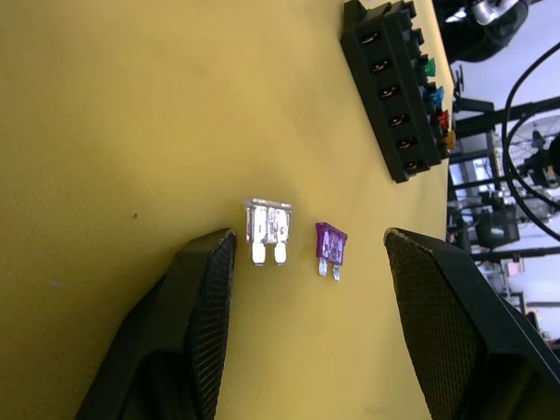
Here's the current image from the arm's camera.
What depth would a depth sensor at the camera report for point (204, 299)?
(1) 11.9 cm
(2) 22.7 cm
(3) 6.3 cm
(3)
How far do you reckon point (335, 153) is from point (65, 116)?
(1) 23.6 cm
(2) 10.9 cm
(2)
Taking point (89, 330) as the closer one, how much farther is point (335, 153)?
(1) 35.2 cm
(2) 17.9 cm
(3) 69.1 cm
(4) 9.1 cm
(4)
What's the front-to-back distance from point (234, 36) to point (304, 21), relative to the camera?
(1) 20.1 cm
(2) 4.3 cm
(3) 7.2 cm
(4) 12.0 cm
(2)
